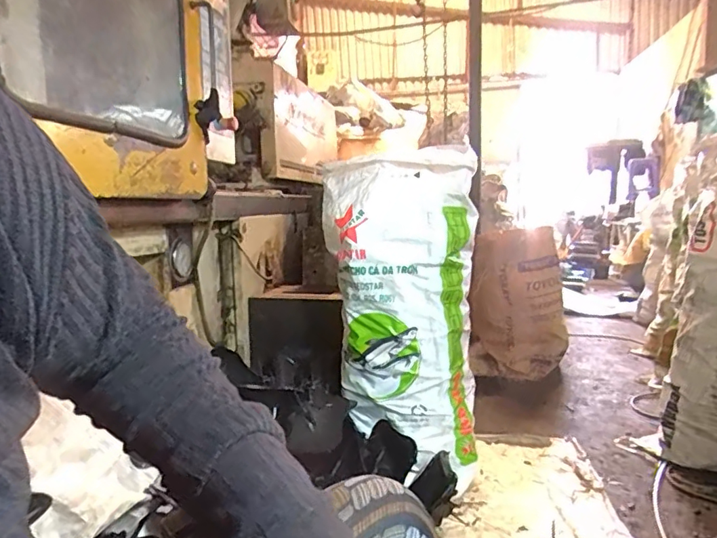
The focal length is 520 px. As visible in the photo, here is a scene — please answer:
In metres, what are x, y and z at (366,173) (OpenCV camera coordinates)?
(0.022, -0.249, 1.343)

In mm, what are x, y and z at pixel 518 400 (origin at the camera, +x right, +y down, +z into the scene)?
(657, 538, 2123)

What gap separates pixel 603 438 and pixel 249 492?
1627 mm

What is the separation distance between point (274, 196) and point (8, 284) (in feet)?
6.744

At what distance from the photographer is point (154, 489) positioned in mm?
1122

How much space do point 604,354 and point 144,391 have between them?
2.632m

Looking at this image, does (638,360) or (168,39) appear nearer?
(168,39)

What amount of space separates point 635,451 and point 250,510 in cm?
156.4

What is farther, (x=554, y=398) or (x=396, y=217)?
(x=554, y=398)

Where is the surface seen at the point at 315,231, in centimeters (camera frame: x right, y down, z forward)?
(-18.1, -15.8, 217.8)

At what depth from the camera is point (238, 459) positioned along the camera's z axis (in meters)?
0.290

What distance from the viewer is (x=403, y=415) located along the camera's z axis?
1.321 meters

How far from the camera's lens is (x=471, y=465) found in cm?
136.1

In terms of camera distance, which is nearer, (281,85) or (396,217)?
(396,217)

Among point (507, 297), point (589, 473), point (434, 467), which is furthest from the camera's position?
point (507, 297)

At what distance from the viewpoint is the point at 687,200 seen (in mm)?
2199

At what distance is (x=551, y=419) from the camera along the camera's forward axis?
186.8 centimetres

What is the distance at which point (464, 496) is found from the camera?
50.75 inches

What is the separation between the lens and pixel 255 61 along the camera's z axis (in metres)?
2.414

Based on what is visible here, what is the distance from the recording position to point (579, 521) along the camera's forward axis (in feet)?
3.895

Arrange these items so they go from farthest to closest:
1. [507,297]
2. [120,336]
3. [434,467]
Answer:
[507,297] > [434,467] > [120,336]

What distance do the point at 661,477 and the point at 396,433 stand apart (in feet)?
2.354

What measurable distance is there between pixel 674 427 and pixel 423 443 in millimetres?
725
